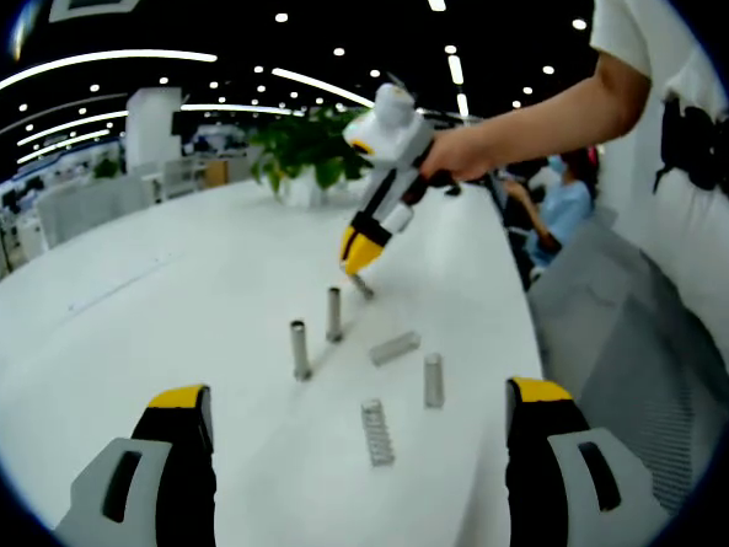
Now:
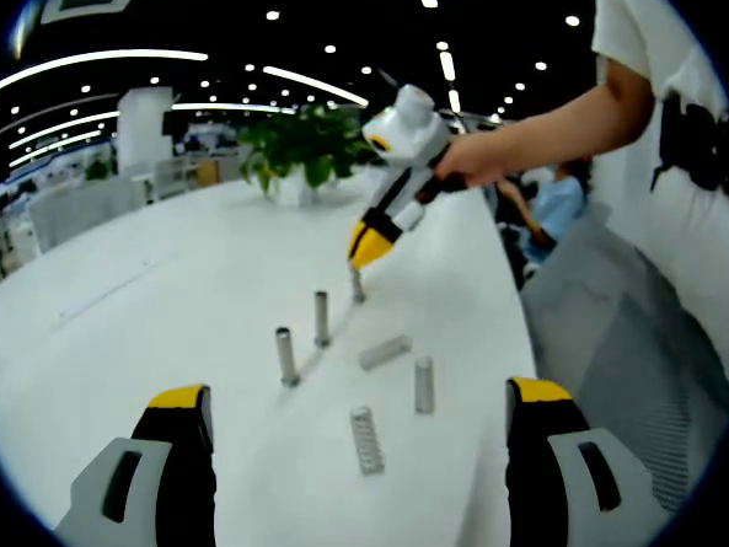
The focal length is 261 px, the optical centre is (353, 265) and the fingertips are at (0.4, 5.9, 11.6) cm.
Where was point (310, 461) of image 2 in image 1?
[321, 454]
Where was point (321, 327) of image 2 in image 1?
[334, 322]
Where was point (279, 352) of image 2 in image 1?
[293, 344]
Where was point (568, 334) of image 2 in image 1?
[574, 335]
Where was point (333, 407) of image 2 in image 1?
[344, 401]
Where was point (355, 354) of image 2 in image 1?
[366, 350]
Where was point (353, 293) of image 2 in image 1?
[361, 291]
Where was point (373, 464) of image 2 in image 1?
[383, 456]
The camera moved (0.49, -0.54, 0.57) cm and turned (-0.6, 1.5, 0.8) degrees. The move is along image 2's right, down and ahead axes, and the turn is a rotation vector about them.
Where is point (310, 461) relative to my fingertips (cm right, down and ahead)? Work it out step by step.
Match in image 1: (321, 454)
Lens distortion: too large to triangulate
Estimated depth ≈ 13.9 cm
Right of the camera ≈ -3.0 cm
Down from the camera ≈ 13.3 cm
Offset = (right, down, depth) − fingertips = (-3.0, 13.3, 13.9) − (0.4, 5.9, 11.6) = (-3.4, 7.4, 2.3) cm
Is that point where the fingertips would close? no
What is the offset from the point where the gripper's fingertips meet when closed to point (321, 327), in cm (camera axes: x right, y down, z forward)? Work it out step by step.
Match in image 1: (334, 322)
Lens distortion: small
Without the rotation = (334, 322) rotated by (0.6, -1.5, -0.8) degrees = (328, 320)
Disparity in x = 328 − 321 = 7 px, too small to triangulate
Estimated depth ≈ 23.9 cm
Right of the camera = (x − centre x) × depth / focal length = (321 − 353) × 23.9 / 261 = -2.9 cm
Down from the camera = (y − centre y) × depth / focal length = (327 − 265) × 23.9 / 261 = 5.7 cm
Offset = (right, down, depth) − fingertips = (-2.9, 5.7, 23.9) − (0.4, 5.9, 11.6) = (-3.3, -0.2, 12.3) cm
Is that point where the fingertips would close? no
